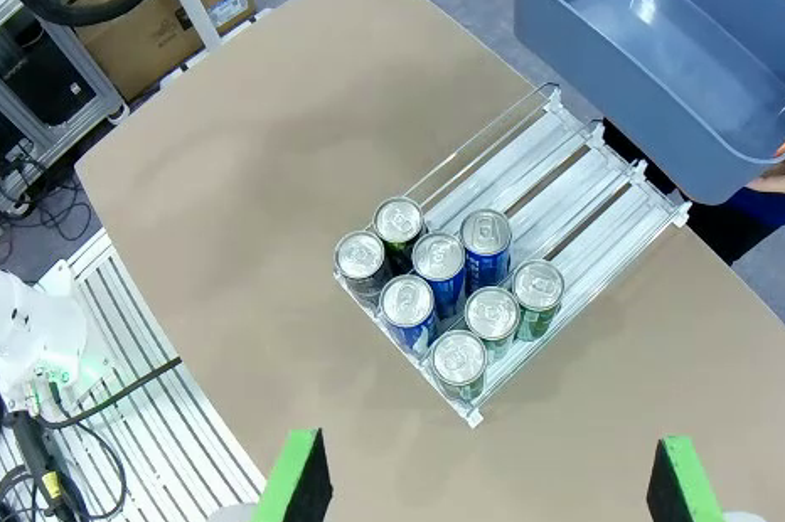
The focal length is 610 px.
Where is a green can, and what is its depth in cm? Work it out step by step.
Pixel: (538, 280)
Endpoints: (517, 300), (561, 300)
Apparent size = 561 − 517 = 44 px
Physical size ≈ 4.2 cm
Distance = focal length × physical size / apparent size = 610 × 4.2 / 44 = 58.2 cm
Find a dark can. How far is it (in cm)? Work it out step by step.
Pixel: (485, 229)
Endpoints: (467, 252), (509, 247)
Apparent size = √((509 − 467)² + (252 − 247)²) = 42 px
Physical size ≈ 4.1 cm
Distance = focal length × physical size / apparent size = 610 × 4.1 / 42 = 59.5 cm
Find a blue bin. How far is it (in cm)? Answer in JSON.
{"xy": [646, 12], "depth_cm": 56.4}
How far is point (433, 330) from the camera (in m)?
0.644
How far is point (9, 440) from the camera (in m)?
0.771
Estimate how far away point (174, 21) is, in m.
1.713
